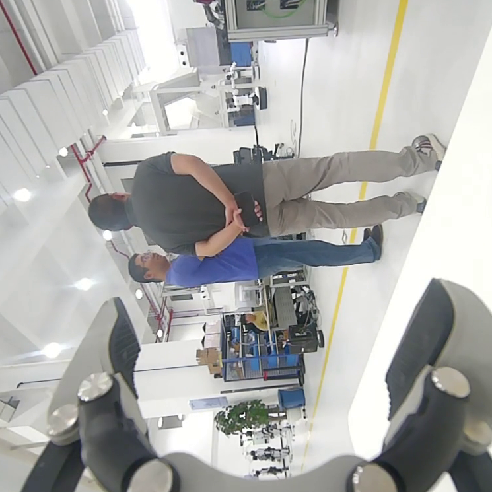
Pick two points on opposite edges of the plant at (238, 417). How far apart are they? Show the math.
Actual span ~ 108.4 cm
Edge pixels: (216, 424), (267, 409)
Span in pixels = sqrt((267 - 216)**2 + (424 - 409)**2) = 53 px
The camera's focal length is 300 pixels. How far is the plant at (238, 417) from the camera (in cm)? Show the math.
Distance = focal length * actual span / span in pixels = 300 * 108.4 / 53 = 613.6 cm
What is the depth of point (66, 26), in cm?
358.5
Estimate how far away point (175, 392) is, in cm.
571.7
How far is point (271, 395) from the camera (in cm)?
599.9
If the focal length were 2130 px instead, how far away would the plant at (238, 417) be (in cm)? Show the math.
Distance = focal length * actual span / span in pixels = 2130 * 108.4 / 53 = 4356.5 cm
